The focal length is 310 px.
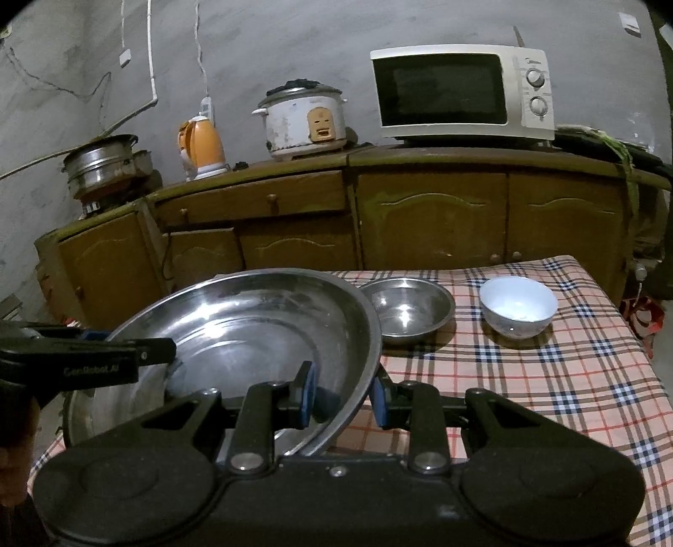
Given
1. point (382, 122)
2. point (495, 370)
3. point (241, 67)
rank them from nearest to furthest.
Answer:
point (495, 370)
point (382, 122)
point (241, 67)

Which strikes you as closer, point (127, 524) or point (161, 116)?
point (127, 524)

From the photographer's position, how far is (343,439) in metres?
0.332

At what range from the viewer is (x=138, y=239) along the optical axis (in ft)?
3.308

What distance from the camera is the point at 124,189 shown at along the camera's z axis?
3.315 ft

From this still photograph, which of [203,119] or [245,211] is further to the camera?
[203,119]

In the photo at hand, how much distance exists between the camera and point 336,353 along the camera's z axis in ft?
0.573

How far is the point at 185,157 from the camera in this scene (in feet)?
3.034

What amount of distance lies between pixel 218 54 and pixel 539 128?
1373mm

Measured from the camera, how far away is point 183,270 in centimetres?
109.2

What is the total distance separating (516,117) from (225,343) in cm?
79.5

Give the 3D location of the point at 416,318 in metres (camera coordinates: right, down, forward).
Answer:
(0.130, 0.040, 0.512)

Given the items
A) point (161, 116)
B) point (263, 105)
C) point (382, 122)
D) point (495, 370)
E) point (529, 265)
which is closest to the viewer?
point (495, 370)

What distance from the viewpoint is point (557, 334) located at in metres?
0.413

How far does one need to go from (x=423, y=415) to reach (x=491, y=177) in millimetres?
713

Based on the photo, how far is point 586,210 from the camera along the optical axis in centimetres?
56.8

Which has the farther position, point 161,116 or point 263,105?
point 161,116

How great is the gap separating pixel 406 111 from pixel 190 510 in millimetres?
839

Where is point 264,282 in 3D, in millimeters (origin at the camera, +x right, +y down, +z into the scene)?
(-55, -9, 230)

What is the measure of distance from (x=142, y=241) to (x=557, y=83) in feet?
5.582

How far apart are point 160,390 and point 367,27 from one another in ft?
4.350

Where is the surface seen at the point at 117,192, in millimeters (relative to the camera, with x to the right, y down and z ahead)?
(-889, -411, 986)

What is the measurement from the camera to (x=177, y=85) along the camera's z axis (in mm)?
1196
